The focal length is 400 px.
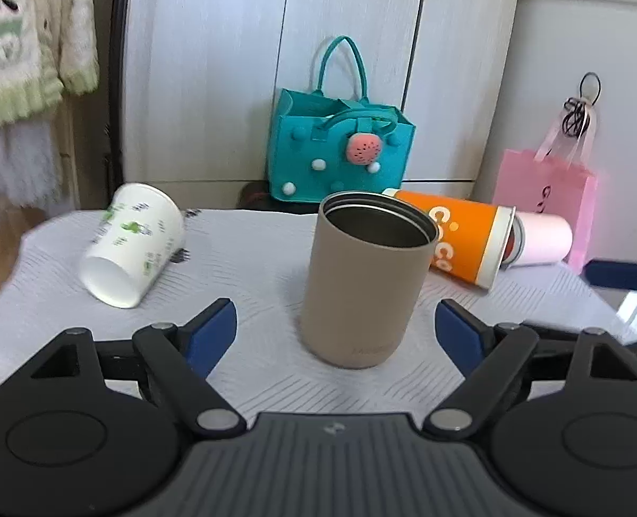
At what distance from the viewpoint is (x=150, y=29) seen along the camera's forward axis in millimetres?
683

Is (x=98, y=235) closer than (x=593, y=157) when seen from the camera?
Yes

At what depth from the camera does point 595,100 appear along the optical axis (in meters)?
0.744

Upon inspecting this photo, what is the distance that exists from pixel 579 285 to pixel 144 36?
90.0 centimetres

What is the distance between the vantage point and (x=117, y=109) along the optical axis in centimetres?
76.3

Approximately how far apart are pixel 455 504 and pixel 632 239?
934mm

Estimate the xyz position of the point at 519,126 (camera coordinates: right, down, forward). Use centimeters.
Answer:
(60.1, -38.3, 102.5)

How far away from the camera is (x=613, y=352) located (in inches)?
2.97

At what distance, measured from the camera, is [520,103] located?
1009mm

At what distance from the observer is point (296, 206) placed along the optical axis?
0.845 metres

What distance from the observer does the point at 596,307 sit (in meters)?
0.370

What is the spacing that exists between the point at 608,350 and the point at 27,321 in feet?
1.076

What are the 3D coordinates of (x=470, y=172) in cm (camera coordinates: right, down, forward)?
(48.8, -27.0, 118.7)

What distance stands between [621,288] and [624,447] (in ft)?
0.654

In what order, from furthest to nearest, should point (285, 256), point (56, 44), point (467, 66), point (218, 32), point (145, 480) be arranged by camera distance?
1. point (467, 66)
2. point (218, 32)
3. point (56, 44)
4. point (285, 256)
5. point (145, 480)

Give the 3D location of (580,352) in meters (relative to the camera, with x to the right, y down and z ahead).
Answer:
(0.063, 0.025, 0.080)

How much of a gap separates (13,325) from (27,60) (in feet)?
1.462

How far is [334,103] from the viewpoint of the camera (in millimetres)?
820

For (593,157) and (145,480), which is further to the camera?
(593,157)

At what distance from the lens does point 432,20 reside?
0.865 meters

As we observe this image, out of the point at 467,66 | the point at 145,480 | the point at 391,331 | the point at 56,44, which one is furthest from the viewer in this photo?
the point at 467,66

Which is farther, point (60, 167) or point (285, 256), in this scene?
point (60, 167)

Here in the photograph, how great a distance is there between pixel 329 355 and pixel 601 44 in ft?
3.261
